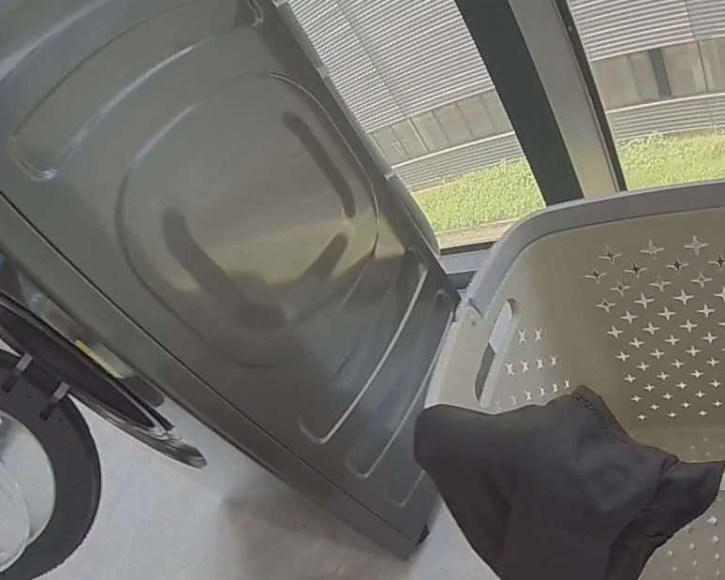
less depth (point (672, 119) vs point (564, 507)): Point (564, 507)
less depth (point (153, 257) vs the garment at (555, 502)): The garment at (555, 502)
less depth (point (300, 387) vs point (654, 571)): Point (654, 571)
less depth (point (514, 312) vs point (270, 232)): Point (514, 312)
d(the garment at (555, 502), point (153, 257)): 15.2 inches
